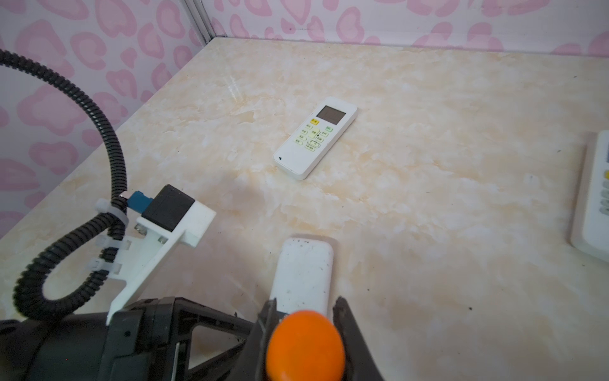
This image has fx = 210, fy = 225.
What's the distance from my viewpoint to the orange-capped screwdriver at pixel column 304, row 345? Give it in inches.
about 2.6 inches
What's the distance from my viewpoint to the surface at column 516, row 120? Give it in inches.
about 10.2 inches
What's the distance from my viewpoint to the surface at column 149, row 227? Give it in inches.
about 6.2 inches
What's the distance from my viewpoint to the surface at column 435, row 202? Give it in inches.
about 8.9 inches
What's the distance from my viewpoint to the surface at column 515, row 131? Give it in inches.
about 9.9 inches
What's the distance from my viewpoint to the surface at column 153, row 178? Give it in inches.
about 13.1 inches
